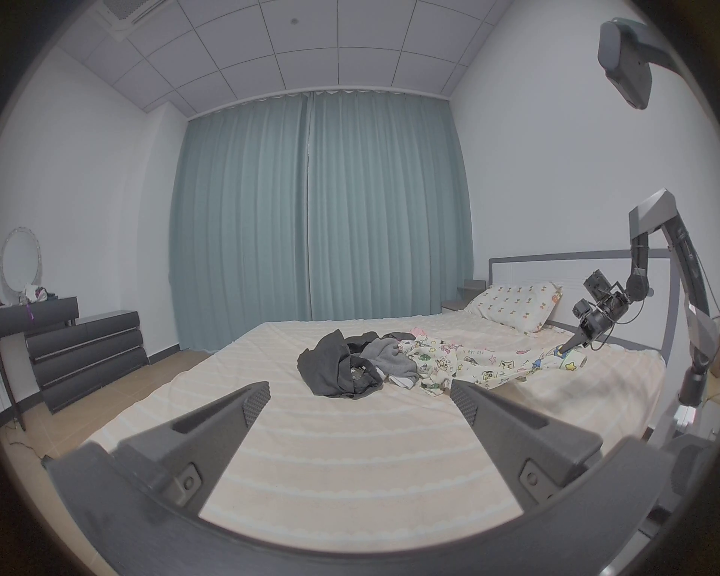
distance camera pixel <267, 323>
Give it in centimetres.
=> About 139 centimetres
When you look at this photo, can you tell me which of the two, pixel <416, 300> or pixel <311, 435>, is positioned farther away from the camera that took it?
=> Pixel <416, 300>
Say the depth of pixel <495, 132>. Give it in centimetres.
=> About 119 centimetres
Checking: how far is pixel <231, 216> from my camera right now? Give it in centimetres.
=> About 166 centimetres
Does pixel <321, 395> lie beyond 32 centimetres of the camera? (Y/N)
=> Y
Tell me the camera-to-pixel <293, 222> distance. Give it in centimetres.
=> About 171 centimetres
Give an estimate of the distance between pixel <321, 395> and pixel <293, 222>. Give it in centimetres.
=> About 158 centimetres
